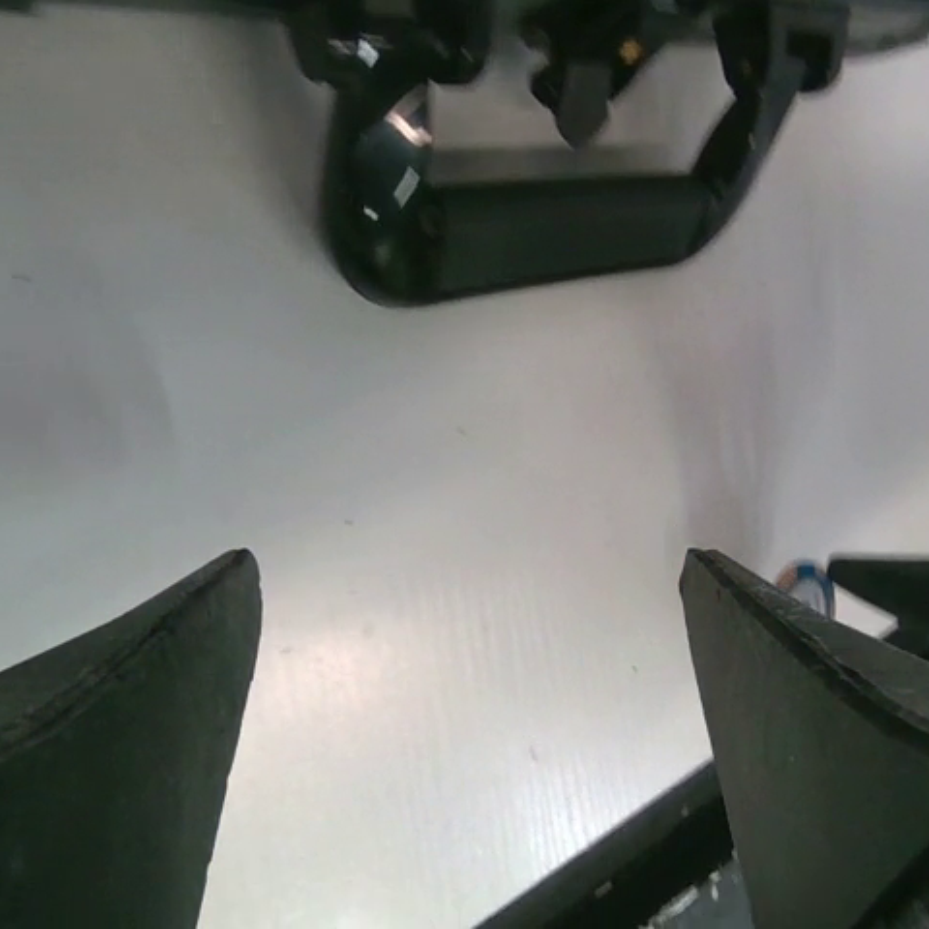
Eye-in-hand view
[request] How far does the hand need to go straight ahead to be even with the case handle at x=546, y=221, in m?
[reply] 0.086 meters more.
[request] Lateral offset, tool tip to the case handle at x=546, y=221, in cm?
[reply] 1.7 centimeters right, approximately.
